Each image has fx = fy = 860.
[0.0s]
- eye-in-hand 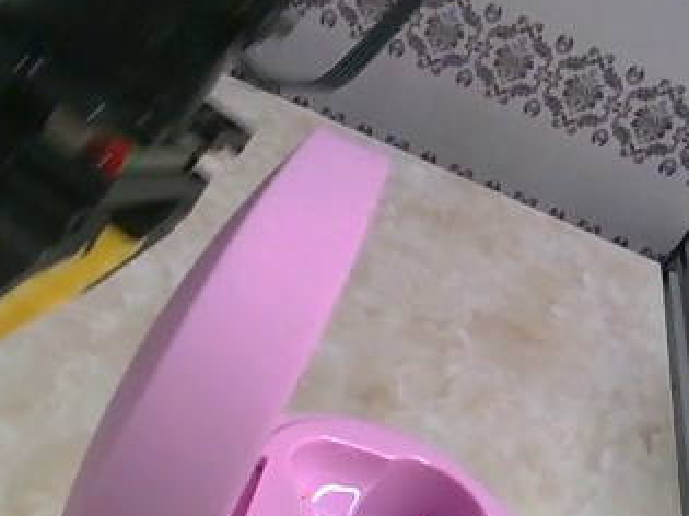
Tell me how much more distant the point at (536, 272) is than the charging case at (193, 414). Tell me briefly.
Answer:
Looks like 52.6 cm.
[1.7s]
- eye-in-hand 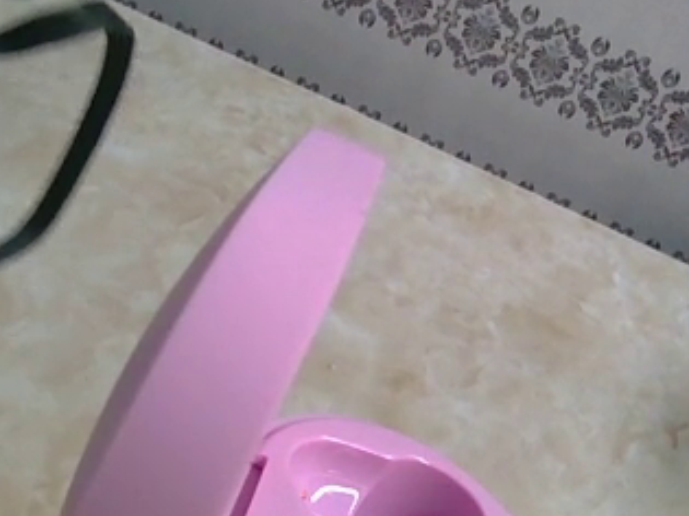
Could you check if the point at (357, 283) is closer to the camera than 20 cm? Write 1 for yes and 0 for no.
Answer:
0
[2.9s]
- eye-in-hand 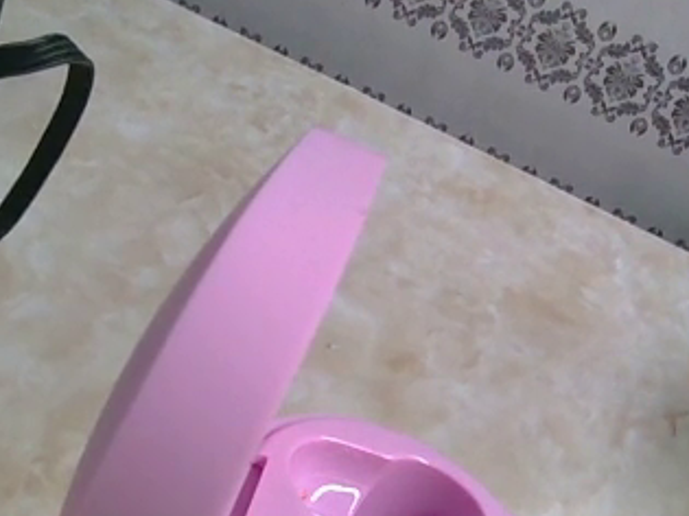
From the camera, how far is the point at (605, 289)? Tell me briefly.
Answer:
56.9 cm, roughly.
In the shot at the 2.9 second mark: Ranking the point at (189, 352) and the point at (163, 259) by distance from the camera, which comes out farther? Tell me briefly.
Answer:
The point at (163, 259).
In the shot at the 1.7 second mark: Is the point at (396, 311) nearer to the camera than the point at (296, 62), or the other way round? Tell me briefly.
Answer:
It's the point at (396, 311).
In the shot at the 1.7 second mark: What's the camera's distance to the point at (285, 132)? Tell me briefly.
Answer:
The point at (285, 132) sits about 61.8 cm away.
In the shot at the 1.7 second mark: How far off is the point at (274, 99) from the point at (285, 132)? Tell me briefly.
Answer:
That's roughly 4.6 cm.
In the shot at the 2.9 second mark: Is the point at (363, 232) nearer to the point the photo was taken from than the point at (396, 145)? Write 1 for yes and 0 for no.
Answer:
1
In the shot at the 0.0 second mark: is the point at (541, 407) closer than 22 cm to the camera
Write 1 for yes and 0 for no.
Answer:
0
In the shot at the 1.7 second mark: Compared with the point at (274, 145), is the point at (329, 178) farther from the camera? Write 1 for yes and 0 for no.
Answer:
0
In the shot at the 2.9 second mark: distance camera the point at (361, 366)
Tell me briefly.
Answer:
Somewhere near 43.1 cm.
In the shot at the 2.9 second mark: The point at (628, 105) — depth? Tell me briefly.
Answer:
Maybe 69.0 cm.
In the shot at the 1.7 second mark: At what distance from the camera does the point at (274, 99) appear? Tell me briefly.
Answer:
Estimated at 65.1 cm.
